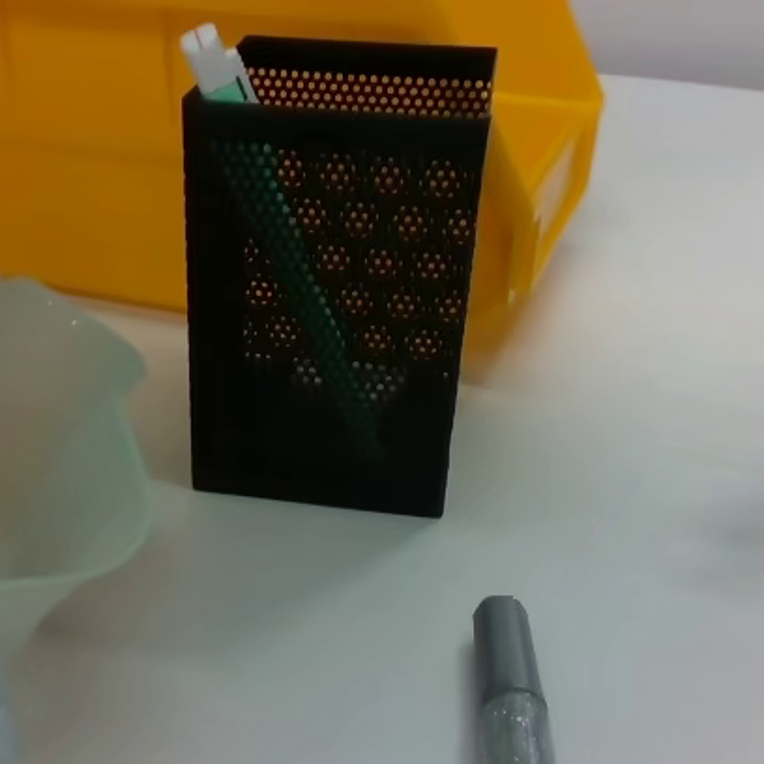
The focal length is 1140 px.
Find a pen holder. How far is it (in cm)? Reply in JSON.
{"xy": [328, 279], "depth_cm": 28.5}
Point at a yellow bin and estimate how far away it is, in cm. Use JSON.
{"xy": [87, 133], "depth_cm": 39.6}
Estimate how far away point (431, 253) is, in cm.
27.6
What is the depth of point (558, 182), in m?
0.408
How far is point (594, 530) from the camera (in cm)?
31.0
